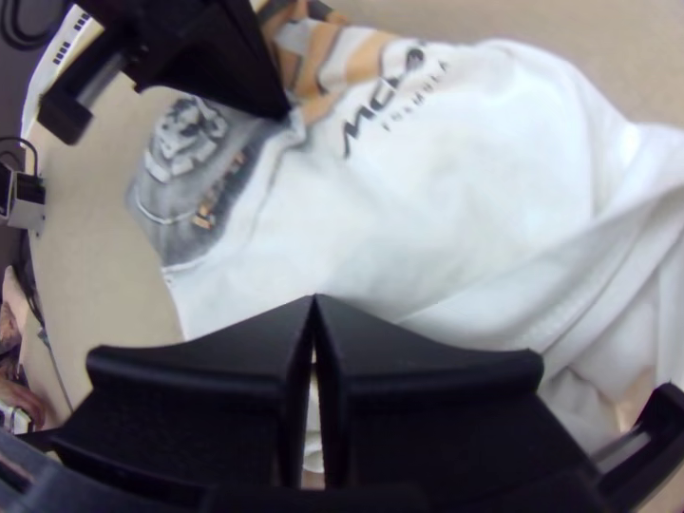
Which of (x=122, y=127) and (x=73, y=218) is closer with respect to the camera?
(x=122, y=127)

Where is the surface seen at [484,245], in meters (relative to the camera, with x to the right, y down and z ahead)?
(0.048, -0.003, 0.103)

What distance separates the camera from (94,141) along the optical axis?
27.6 cm

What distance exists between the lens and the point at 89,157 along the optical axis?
0.278m

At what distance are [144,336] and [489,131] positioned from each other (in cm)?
26.9

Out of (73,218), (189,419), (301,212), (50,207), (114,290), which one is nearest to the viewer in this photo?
(189,419)

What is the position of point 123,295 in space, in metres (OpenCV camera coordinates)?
(-0.187, 0.040, 0.236)

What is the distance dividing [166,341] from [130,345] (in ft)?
0.183

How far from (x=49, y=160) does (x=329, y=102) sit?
0.503 meters

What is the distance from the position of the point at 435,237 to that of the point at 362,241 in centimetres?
2.6

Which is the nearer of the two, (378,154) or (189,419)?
(189,419)

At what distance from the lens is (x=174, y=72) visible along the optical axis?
132mm

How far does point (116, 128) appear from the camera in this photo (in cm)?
25.8

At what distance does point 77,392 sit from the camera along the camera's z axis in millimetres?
280

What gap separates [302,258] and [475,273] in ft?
0.216

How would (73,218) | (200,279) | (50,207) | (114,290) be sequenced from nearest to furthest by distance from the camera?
(200,279), (114,290), (73,218), (50,207)

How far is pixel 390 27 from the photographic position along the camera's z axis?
0.160 m

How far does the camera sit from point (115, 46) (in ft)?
0.325

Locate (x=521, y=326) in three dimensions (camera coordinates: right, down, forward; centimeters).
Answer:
(6.0, 2.5, 9.6)

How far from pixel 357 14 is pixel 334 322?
0.194 meters

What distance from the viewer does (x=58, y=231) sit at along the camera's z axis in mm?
303

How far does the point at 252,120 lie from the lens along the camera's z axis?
0.523 ft
